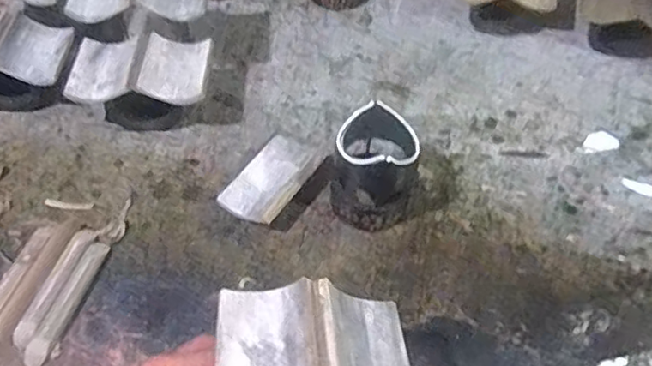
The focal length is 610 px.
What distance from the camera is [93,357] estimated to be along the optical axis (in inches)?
19.03

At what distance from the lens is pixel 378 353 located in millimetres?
403

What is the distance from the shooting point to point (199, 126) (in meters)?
0.638

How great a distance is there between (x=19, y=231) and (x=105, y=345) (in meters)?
0.145

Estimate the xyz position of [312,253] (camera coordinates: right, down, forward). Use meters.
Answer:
(-0.013, 0.064, 0.553)

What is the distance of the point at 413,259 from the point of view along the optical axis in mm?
557

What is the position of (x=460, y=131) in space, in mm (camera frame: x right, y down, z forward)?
(137, -53, 647)

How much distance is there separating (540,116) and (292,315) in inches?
15.40

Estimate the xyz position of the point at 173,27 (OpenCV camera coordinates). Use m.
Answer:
(-0.151, -0.153, 0.589)

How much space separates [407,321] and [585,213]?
206 mm

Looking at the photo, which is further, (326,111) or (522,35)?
(522,35)

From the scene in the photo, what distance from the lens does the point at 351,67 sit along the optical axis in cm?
69.9

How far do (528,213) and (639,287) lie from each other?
0.107m

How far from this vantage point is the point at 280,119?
648 millimetres

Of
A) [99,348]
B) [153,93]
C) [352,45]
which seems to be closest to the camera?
[99,348]

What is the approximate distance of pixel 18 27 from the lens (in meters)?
0.591

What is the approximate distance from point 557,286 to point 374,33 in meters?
0.358

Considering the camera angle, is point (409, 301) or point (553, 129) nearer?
point (409, 301)

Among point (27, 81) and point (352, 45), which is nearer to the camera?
point (27, 81)

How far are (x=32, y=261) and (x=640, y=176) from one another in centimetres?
57.2

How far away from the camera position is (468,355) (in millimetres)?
508

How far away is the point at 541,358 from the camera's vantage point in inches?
20.05

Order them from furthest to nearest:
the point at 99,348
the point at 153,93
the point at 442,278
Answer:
the point at 153,93 → the point at 442,278 → the point at 99,348
